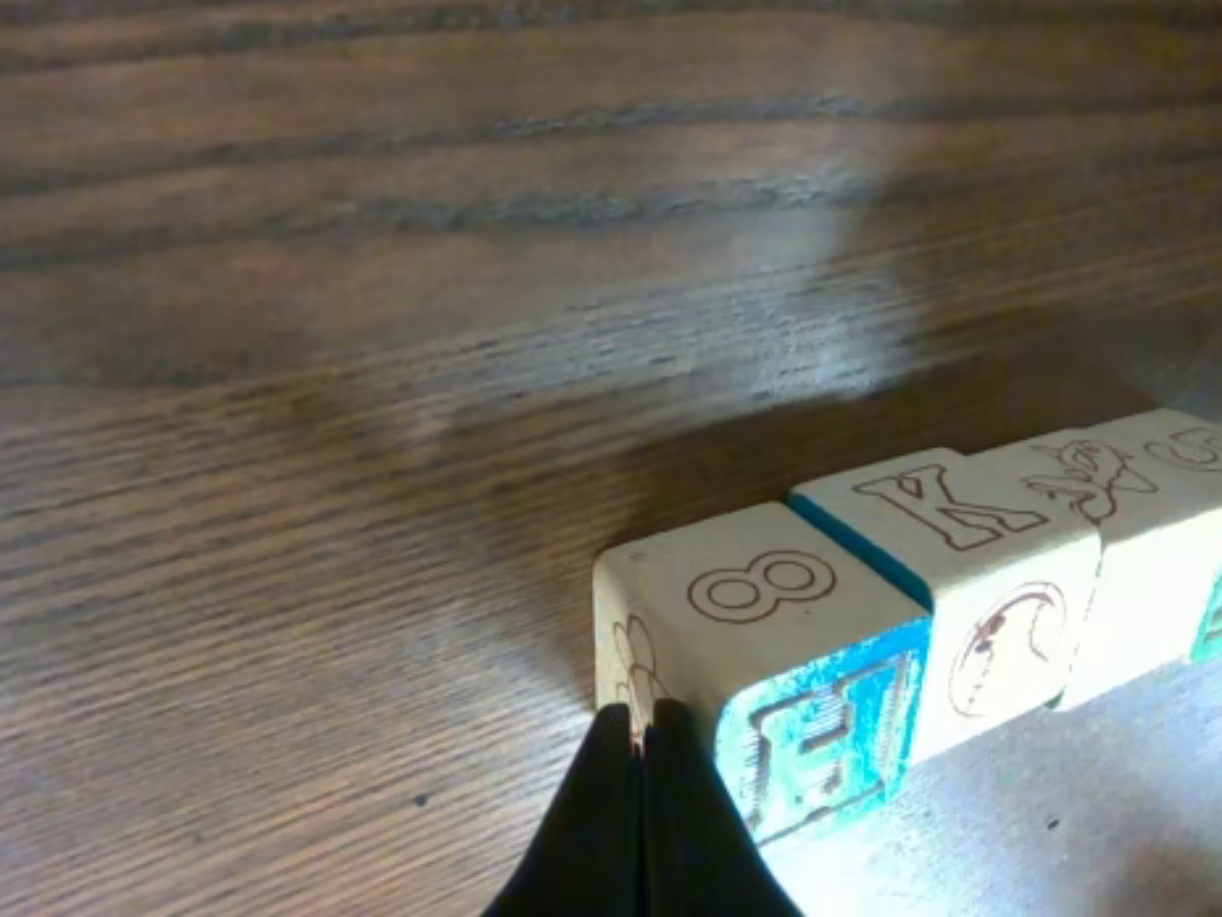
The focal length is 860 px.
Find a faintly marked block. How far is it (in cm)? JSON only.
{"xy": [757, 628], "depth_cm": 9.8}
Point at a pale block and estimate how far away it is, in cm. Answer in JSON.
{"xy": [1207, 459], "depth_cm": 13.9}
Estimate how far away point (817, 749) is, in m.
0.099
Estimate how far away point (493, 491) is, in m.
0.100
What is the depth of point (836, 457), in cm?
12.5
